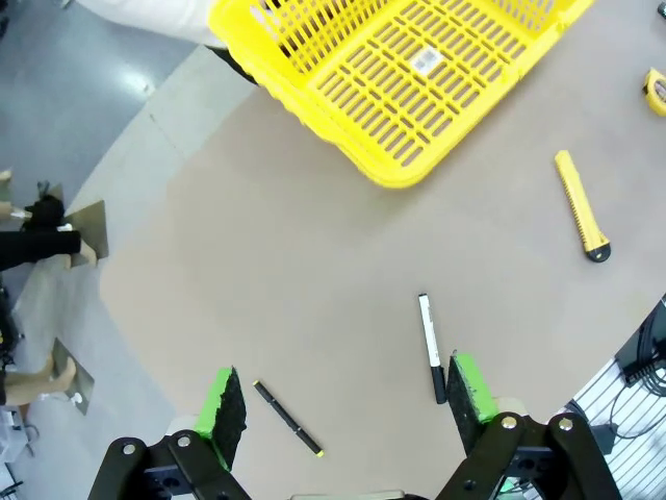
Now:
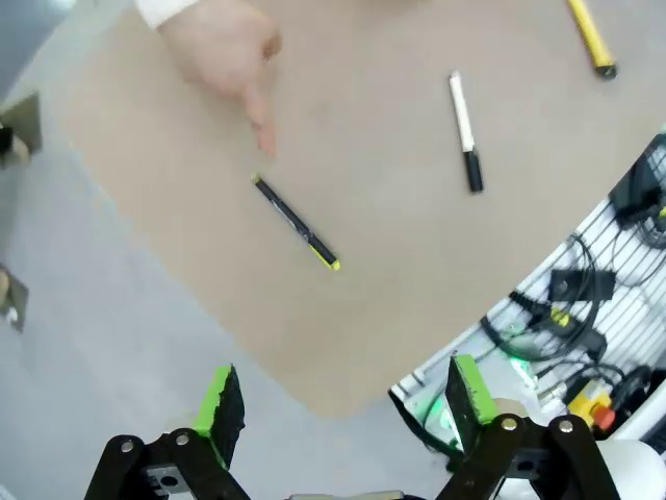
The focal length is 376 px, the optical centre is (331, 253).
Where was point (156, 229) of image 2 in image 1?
[184, 406]
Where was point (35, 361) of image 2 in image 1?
[95, 441]
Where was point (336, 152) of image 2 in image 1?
[319, 368]
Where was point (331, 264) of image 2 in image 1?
[316, 453]
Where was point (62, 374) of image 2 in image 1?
hidden
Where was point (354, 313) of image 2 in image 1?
[335, 487]
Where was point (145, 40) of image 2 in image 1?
[166, 249]
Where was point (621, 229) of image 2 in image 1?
[625, 386]
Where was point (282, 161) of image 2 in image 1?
[276, 372]
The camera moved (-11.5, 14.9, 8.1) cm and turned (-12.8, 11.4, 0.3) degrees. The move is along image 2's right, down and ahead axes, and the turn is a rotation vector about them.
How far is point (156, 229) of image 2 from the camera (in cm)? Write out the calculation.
Match in image 1: (184, 406)
Lens distortion: too large to triangulate
Estimated depth ≈ 41.5 cm
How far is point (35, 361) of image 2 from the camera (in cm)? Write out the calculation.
Match in image 1: (95, 441)
Lens distortion: too large to triangulate
Estimated depth ≈ 147.0 cm
